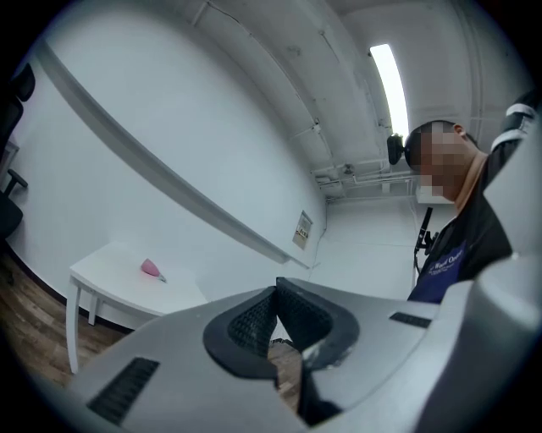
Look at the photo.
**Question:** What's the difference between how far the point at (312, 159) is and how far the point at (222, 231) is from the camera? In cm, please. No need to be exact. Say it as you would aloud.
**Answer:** Ninety centimetres.

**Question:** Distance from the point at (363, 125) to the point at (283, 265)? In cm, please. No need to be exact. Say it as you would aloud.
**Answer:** Two hundred forty-six centimetres.

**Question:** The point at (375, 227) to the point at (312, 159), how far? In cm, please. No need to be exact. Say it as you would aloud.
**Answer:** One hundred sixty-nine centimetres.

